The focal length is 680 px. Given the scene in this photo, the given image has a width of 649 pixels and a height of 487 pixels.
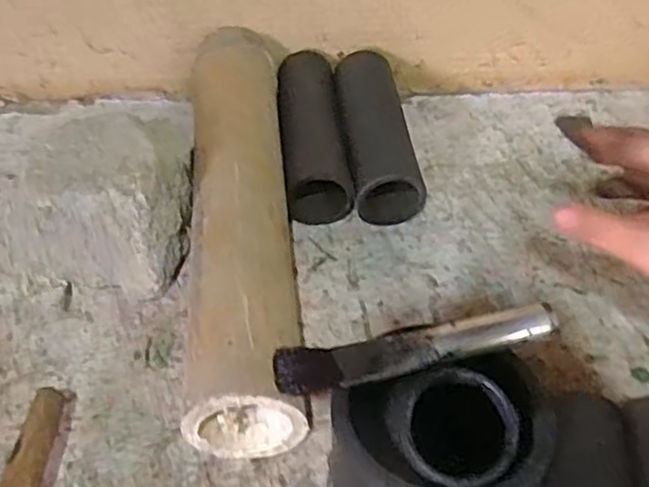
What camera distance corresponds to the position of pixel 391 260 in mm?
529

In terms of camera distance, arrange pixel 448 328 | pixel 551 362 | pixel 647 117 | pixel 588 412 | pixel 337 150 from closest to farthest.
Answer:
pixel 448 328 < pixel 588 412 < pixel 551 362 < pixel 337 150 < pixel 647 117

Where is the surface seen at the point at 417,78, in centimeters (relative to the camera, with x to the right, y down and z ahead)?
(9.0, -16.0, 66.3)

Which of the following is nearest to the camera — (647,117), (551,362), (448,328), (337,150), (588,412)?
(448,328)

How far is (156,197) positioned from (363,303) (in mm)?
165

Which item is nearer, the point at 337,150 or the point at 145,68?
the point at 337,150

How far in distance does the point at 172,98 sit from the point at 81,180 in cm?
24.2

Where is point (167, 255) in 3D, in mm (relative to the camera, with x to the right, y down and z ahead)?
(-112, 9, 490)

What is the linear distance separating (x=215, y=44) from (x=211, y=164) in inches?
5.92

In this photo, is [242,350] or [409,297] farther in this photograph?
[409,297]

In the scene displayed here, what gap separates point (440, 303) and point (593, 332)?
0.107m

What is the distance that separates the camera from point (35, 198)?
0.455 m

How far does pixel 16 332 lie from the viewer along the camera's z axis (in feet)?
1.599

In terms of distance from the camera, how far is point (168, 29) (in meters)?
0.633

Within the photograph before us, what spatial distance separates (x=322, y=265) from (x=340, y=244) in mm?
26

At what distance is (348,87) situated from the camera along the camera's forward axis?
0.612 m

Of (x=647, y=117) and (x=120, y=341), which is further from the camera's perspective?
(x=647, y=117)

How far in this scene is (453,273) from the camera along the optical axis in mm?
520

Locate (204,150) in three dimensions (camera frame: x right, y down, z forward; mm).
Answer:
(-92, -72, 527)

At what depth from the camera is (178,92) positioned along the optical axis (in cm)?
67.5

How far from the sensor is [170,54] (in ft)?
2.129

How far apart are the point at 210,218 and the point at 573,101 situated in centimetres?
38.6

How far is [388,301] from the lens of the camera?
0.501m
